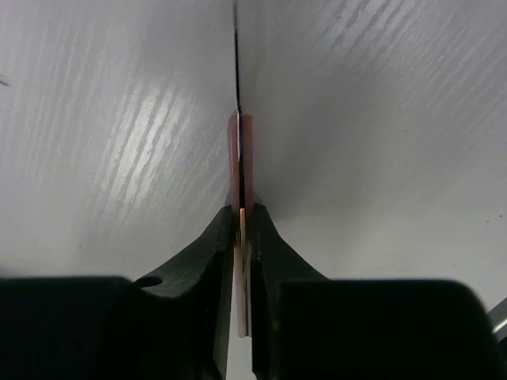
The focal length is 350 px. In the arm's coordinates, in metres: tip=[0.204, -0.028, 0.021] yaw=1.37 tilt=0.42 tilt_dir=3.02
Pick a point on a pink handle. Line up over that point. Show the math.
Pink handle: at (242, 300)
Spot straight below the gripper: (244, 214)
Error right in the image ≈ -0.002 m
Error up in the image ≈ -0.044 m
Image right, in the arm's axes = (cos(yaw), sin(yaw)) = (cos(1.37), sin(1.37)) = (0.199, 0.980)
Image up, in the arm's axes = (-sin(yaw), cos(yaw)) = (-0.980, 0.199)
Move = error right * image right + error up * image up = -0.002 * (0.199, 0.980) + (-0.044) * (-0.980, 0.199) = (0.043, -0.011) m
Goal = tip + move = (0.204, -0.028) + (0.043, -0.011) = (0.247, -0.039) m
Length of the move = sqrt(0.043^2 + (-0.011)^2) = 0.044 m
Lined up to begin with (within 0.02 m)? 0.044 >= 0.02, so no
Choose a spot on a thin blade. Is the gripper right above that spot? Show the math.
Thin blade: at (235, 40)
Spot straight below the gripper: (244, 214)
Error right in the image ≈ -0.001 m
Error up in the image ≈ 0.069 m
Image right, in the arm's axes = (cos(yaw), sin(yaw)) = (cos(1.37), sin(1.37)) = (0.199, 0.980)
Image up, in the arm's axes = (-sin(yaw), cos(yaw)) = (-0.980, 0.199)
Move = error right * image right + error up * image up = -0.001 * (0.199, 0.980) + 0.069 * (-0.980, 0.199) = (-0.068, 0.013) m
Goal = tip + move = (0.204, -0.028) + (-0.068, 0.013) = (0.136, -0.015) m
Length of the move = sqrt((-0.068)^2 + 0.013^2) = 0.069 m
Lined up (within 0.02 m)? 0.069 >= 0.02, so no
